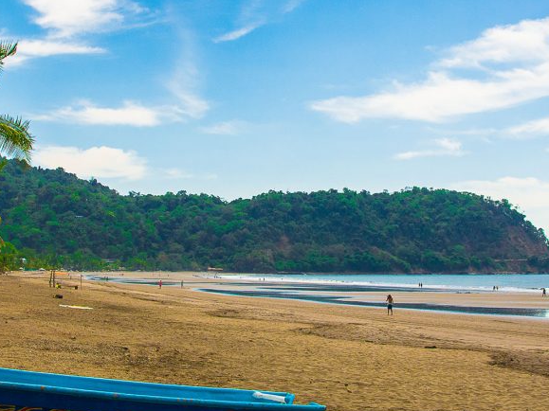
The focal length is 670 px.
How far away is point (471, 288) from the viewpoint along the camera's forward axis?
74382mm

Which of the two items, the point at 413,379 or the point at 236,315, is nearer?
the point at 413,379

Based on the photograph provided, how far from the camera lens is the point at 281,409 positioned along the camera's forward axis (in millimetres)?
5789

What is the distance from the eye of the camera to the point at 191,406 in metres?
5.60

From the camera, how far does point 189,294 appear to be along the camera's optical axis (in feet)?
153

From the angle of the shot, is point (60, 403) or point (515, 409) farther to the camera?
point (515, 409)

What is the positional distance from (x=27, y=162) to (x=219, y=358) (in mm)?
6477

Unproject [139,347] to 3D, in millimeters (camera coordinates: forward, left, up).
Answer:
(13655, 2835, -2989)

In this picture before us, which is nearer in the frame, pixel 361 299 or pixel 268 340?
pixel 268 340

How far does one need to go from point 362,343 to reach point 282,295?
1268 inches

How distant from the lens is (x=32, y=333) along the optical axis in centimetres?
1440

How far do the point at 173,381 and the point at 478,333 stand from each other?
1442cm

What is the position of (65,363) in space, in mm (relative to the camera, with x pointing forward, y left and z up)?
(10569, 3452, -2612)

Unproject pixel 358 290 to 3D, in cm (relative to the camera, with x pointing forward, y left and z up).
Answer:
(6341, -776, -804)

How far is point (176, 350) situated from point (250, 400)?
7.09m

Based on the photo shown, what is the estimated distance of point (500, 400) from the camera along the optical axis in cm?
1012

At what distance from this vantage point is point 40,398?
17.3 feet

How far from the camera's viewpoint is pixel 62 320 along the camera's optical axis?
731 inches

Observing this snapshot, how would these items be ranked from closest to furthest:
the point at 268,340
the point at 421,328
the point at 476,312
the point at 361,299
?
the point at 268,340 < the point at 421,328 < the point at 476,312 < the point at 361,299

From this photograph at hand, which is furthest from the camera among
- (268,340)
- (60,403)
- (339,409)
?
(268,340)

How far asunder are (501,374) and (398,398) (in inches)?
143

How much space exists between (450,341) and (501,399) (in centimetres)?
820

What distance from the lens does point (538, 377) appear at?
12440 millimetres
